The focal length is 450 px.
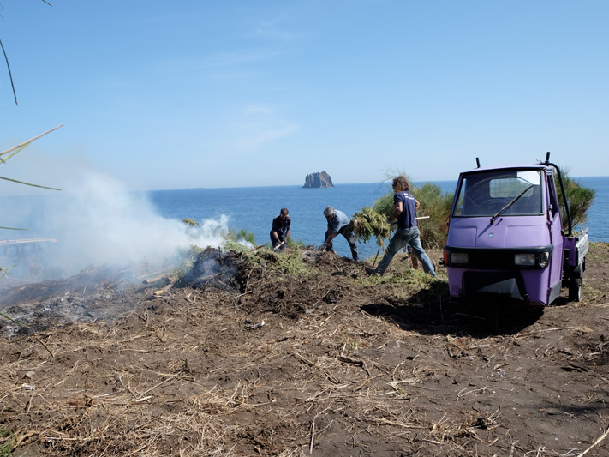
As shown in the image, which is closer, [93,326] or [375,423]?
[375,423]

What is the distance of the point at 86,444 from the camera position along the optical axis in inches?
144

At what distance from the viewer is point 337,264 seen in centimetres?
1119

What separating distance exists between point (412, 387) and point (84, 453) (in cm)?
315

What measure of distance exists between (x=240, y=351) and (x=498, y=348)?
343 cm

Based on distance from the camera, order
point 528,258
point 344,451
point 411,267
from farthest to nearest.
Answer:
1. point 411,267
2. point 528,258
3. point 344,451

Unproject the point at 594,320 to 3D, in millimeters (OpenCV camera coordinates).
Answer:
(4233, 1338, 6551)

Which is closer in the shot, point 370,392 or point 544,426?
point 544,426

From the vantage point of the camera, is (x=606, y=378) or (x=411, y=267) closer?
(x=606, y=378)

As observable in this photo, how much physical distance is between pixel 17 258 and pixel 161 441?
2207 cm

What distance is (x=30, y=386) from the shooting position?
4981mm

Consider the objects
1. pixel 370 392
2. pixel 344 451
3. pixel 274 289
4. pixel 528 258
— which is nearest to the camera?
pixel 344 451

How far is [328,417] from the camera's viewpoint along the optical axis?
4148 millimetres

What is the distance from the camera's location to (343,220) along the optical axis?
12.5 metres

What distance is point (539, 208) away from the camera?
6.40 meters

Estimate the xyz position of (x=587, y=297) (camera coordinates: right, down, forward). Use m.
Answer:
(4.92, 1.21, 7.82)

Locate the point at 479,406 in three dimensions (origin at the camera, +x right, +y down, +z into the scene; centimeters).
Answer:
(166, 170, 427)

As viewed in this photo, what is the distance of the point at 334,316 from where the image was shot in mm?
7410

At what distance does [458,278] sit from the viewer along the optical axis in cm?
636

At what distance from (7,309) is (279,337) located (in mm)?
5614

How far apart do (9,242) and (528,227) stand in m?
27.2

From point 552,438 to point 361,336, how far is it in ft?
9.94

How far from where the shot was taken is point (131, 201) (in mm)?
18884
